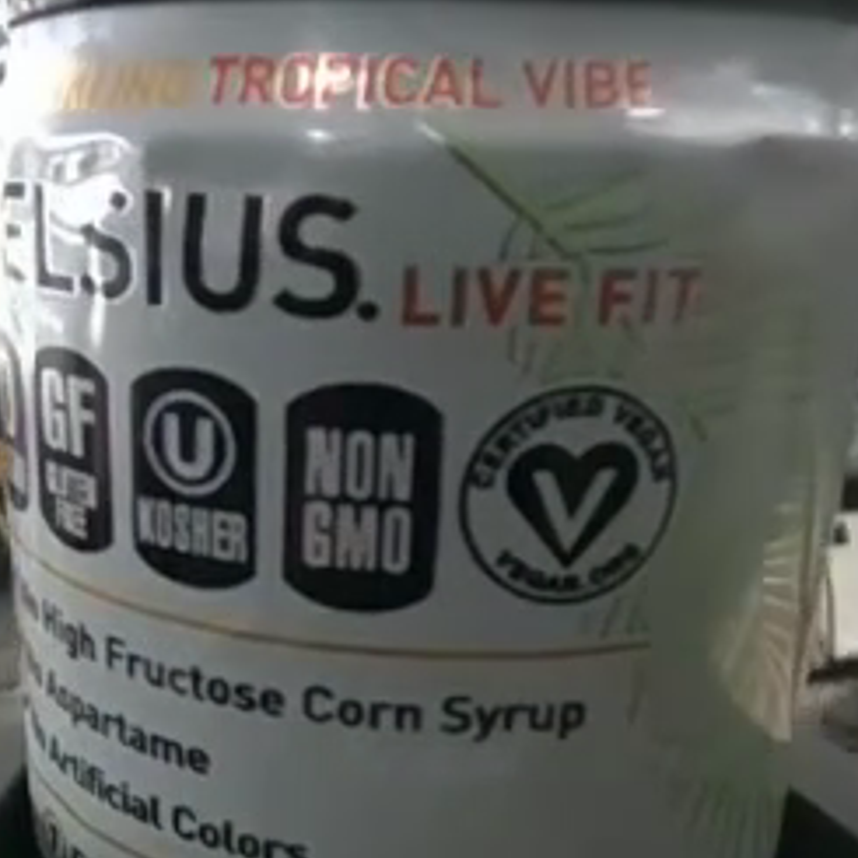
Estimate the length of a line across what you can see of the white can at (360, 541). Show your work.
Actual size: about 4.8 cm
Edge pixels: (19, 541), (824, 541)
Apparent size = 824 - 19 = 805 px
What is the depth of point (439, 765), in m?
0.061
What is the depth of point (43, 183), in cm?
6.2
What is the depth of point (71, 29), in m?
0.060
